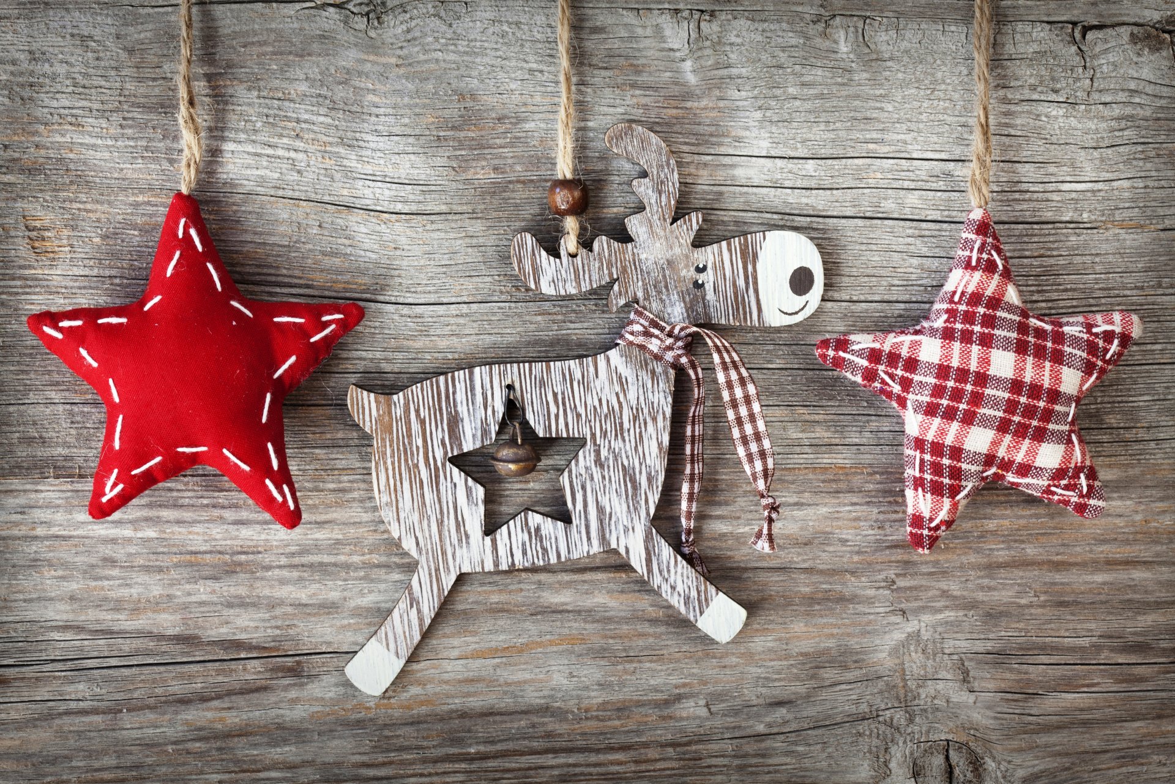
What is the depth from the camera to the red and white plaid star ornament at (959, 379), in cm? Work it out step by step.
Opposite edges: (907, 521), (1140, 320)
Physical span parallel to the image plane ≈ 8.3 cm
Span in the image = √((1140 − 907)² + (521 − 320)²) = 308 px
Focal length ≈ 1380 px
Depth = focal length × physical span / span in the image = 1380 × 8.3 / 308 = 37.2 cm
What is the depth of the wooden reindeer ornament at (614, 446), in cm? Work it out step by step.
Opposite edges: (347, 674), (817, 250)
Physical span parallel to the image plane ≈ 17.2 cm
Span in the image = √((817 − 347)² + (674 − 250)²) = 633 px
Depth = focal length × physical span / span in the image = 1380 × 17.2 / 633 = 37.5 cm
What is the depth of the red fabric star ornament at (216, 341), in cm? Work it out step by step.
Opposite edges: (27, 318), (361, 318)
Physical span parallel to the image plane ≈ 8.6 cm
Span in the image = 361 − 27 = 334 px
Depth = focal length × physical span / span in the image = 1380 × 8.6 / 334 = 35.5 cm
